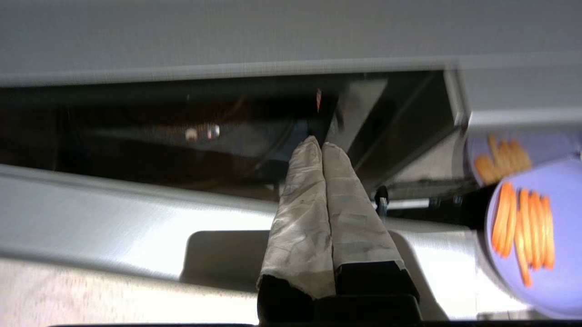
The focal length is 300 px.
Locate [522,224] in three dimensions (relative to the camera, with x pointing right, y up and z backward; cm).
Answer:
(29.2, -7.1, -36.9)

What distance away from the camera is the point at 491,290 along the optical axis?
14.44 inches

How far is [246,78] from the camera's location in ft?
0.454

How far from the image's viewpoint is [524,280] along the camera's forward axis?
362 mm

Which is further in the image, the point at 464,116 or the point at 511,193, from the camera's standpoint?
the point at 511,193

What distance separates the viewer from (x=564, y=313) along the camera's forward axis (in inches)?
13.71

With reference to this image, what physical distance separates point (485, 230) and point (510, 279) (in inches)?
2.51

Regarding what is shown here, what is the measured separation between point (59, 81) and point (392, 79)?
0.503 ft

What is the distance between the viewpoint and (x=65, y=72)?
0.129 m

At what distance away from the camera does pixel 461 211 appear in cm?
38.4

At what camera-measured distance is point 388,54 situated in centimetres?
14.1

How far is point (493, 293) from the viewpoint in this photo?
366 mm

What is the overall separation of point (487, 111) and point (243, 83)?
0.115m

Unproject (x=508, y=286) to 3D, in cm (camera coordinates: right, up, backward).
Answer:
(26.6, -14.6, -35.8)

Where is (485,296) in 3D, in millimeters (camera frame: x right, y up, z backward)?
(245, -161, -367)

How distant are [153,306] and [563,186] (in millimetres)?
538

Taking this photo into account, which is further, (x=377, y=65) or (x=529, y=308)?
(x=529, y=308)

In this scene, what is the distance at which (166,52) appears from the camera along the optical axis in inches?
5.32

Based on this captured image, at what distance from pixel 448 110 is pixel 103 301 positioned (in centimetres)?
40.3

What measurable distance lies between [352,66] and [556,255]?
1.359 ft
